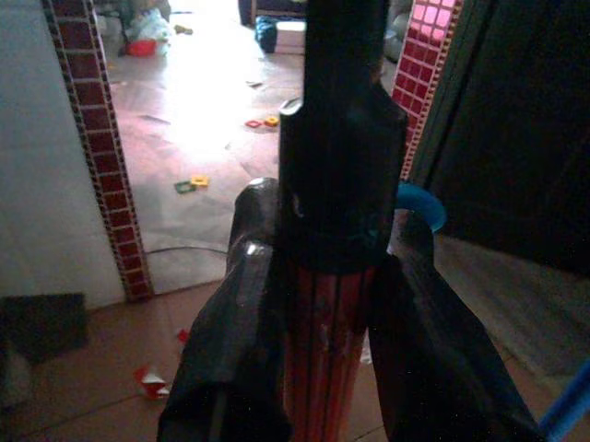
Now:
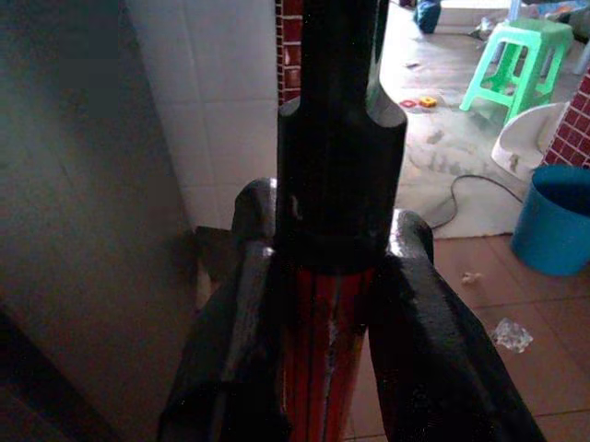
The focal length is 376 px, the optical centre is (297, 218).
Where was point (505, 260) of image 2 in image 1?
hidden
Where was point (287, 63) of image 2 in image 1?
[81, 103]
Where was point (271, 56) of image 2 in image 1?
[62, 95]
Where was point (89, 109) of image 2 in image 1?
out of view
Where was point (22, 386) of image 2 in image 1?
out of view
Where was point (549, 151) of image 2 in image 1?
hidden
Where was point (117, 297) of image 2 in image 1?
out of view
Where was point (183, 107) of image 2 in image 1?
out of view
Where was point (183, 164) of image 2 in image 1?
out of view
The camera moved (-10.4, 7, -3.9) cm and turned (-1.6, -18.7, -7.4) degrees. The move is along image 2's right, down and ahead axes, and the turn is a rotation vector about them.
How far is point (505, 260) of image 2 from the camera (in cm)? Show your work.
Same point in image 1: hidden, so can't triangulate
Estimated depth ≈ 117.0 cm
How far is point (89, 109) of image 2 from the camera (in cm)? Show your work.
Same point in image 1: out of view, so can't triangulate
Estimated depth ≈ 50.4 cm
